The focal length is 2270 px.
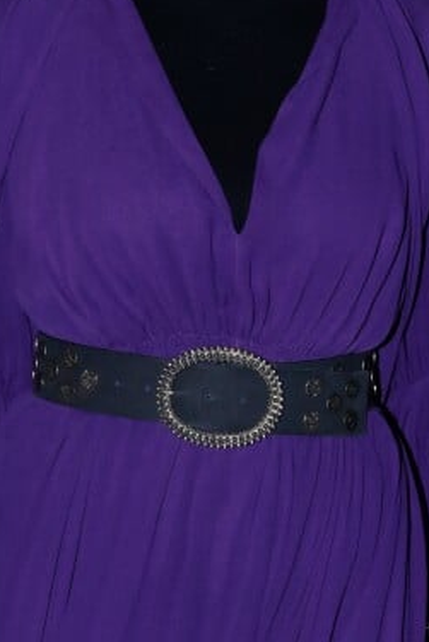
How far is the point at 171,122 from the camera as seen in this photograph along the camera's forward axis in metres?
2.34

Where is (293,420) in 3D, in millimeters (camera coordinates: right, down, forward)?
(80, 102, 2331)

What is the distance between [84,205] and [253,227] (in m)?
0.18

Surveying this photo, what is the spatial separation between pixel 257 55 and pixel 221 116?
0.29 ft

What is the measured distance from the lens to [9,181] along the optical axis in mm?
2395

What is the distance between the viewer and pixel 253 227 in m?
2.29

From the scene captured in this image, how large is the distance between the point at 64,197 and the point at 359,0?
408 millimetres

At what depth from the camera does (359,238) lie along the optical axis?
232cm

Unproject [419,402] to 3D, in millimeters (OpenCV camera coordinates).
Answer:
(233, 92, 2585)

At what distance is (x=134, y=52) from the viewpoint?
2.40m

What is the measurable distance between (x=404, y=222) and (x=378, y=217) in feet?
0.15

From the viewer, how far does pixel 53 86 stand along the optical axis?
2.40 metres

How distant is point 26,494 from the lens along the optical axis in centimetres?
236

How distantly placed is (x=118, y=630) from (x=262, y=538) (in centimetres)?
17

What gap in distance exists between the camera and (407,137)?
95.3 inches

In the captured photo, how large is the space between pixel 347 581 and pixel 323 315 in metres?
0.27

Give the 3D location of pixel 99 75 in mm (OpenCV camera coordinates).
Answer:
(-121, -259, 2393)

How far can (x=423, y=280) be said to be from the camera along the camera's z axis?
2572 mm
